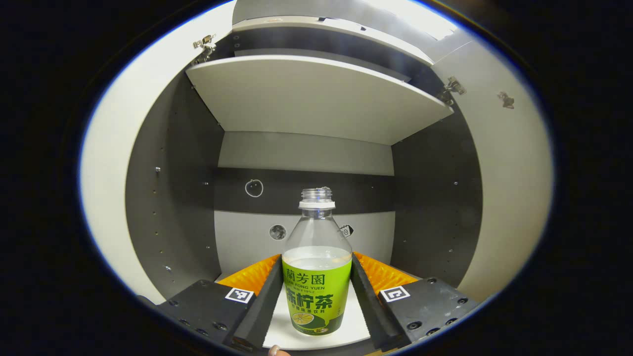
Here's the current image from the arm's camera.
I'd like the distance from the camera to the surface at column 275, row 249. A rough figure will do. Looks like 34 cm.
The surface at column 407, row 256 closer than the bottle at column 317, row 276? No.
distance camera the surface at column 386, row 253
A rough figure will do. Depth: 40 cm.
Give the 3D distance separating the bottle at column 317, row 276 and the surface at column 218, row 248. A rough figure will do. approx 35 cm
